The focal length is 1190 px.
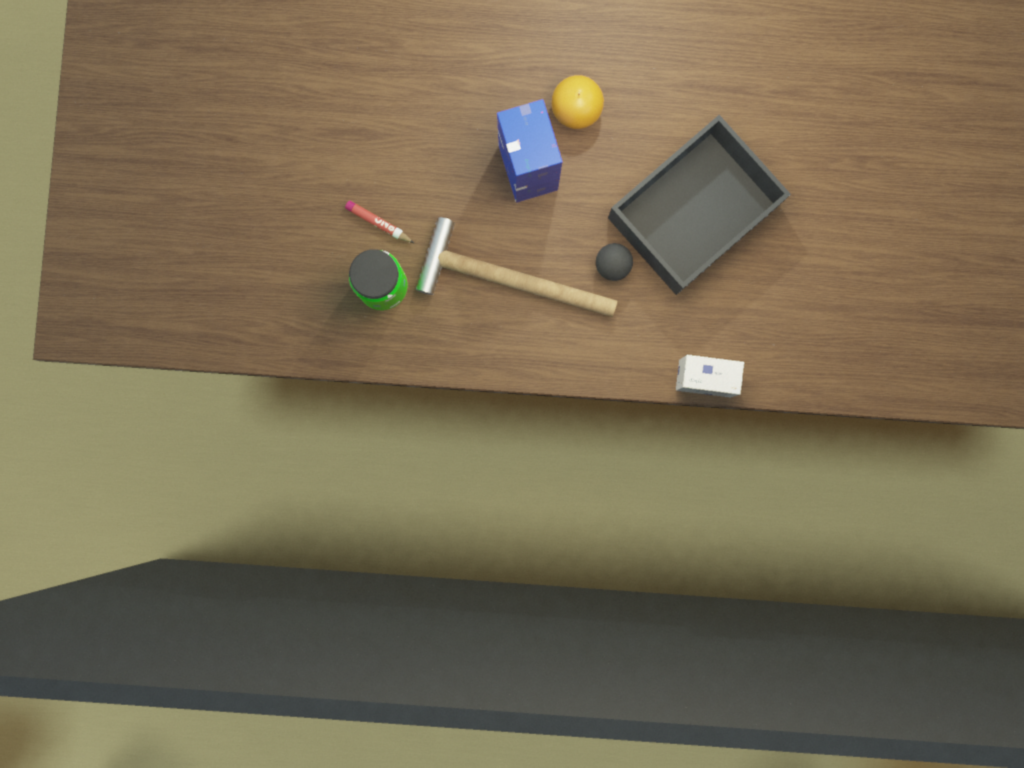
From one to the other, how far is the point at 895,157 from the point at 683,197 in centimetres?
31.9

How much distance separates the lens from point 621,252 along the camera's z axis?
1690 millimetres

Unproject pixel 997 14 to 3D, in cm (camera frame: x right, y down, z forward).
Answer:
(72.1, -54.9, 176.4)

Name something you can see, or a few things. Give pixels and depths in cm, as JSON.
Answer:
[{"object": "jar", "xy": [378, 279], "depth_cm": 162.3}, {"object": "marker", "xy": [377, 221], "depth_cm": 173.2}]

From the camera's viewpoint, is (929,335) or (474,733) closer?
(929,335)

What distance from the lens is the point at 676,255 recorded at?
1.74 metres

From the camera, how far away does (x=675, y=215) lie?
5.715ft

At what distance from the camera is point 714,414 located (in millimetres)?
2494

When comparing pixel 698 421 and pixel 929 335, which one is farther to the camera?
pixel 698 421

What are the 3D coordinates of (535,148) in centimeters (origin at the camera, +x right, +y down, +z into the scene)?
(3.1, -31.4, 158.5)

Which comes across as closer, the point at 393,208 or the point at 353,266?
the point at 353,266

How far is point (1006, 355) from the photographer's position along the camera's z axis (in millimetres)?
1730

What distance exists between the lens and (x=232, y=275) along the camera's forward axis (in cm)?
174.1

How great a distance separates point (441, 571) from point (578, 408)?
1.457 feet

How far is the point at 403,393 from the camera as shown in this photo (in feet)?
8.20

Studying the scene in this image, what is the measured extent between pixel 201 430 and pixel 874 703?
1.58 meters

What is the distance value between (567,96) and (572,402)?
0.92m

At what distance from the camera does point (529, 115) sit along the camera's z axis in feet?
5.21
